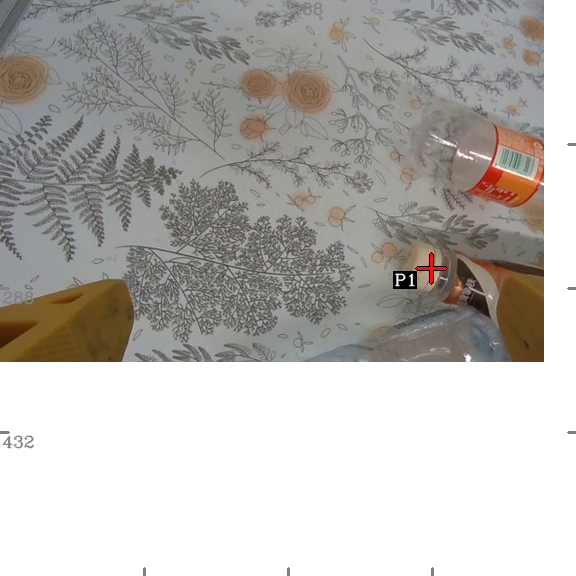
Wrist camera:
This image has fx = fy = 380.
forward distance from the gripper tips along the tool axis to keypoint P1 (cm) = 13.2
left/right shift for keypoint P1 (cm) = right by 8.2
